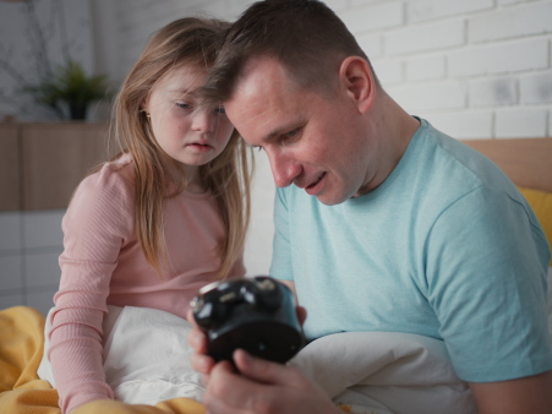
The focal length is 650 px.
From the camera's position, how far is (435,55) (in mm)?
1992

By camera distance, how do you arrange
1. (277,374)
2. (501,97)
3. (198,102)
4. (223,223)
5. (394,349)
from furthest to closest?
(501,97) > (223,223) > (198,102) > (394,349) > (277,374)

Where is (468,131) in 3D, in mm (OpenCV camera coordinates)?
(564, -221, 1914)

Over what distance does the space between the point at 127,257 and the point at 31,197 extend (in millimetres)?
2004

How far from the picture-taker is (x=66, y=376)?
106 cm

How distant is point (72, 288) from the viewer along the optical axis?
1.15 m

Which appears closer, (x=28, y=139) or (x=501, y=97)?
(x=501, y=97)

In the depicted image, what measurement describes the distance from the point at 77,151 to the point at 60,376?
2269mm

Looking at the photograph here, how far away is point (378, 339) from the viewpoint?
0.96m

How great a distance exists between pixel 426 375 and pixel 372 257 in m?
0.22

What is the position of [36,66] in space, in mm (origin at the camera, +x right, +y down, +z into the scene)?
(-1253, -732, 3388)

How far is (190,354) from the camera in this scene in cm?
111

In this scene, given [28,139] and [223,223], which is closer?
[223,223]

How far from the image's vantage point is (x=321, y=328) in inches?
45.8

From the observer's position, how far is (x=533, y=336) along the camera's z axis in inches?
33.8

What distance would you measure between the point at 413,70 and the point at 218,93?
1.21 meters

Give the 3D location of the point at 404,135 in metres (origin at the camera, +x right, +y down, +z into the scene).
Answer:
(0.21, -0.12, 1.08)

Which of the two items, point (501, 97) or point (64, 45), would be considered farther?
point (64, 45)

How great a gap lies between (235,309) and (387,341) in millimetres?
327

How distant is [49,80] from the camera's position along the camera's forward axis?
11.1 feet

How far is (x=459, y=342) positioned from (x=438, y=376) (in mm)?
70

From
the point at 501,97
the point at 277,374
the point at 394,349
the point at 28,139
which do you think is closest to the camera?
the point at 277,374

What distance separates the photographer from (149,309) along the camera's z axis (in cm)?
122
